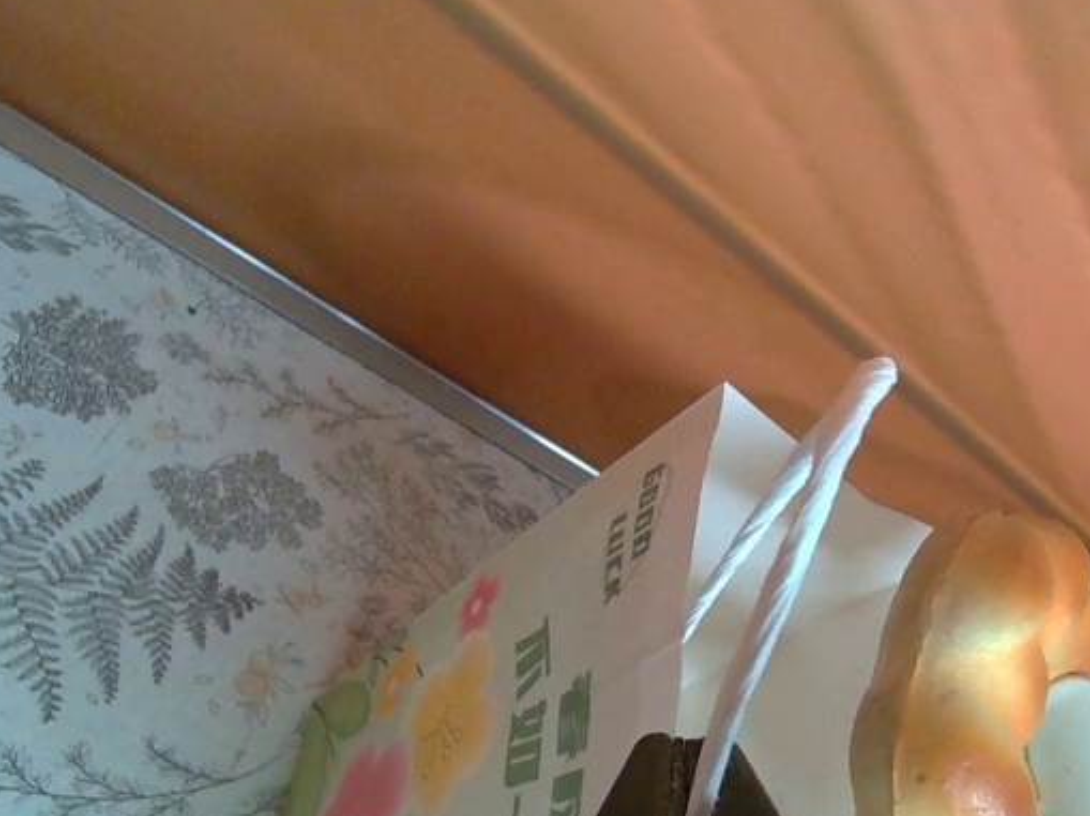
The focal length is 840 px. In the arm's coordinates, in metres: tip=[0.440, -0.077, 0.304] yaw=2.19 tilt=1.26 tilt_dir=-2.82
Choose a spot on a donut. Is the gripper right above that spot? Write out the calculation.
Donut: at (973, 757)
Where the gripper would land: below the image
Offset right in the image ~ 0.055 m
Offset up in the image ~ 0.015 m
Image right, in the arm's axes = (cos(yaw), sin(yaw)) = (cos(2.19), sin(2.19)) = (-0.580, 0.814)
Image up, in the arm's axes = (-sin(yaw), cos(yaw)) = (-0.814, -0.580)
Move = offset right * image right + offset up * image up = 0.055 * (-0.580, 0.814) + 0.015 * (-0.814, -0.580) = (-0.044, 0.036) m
Goal = tip + move = (0.440, -0.077) + (-0.044, 0.036) = (0.396, -0.041) m
Length of the move = sqrt((-0.044)**2 + 0.036**2) = 0.057 m
Lined up (within 0.02 m)? 0.057 >= 0.02, so no
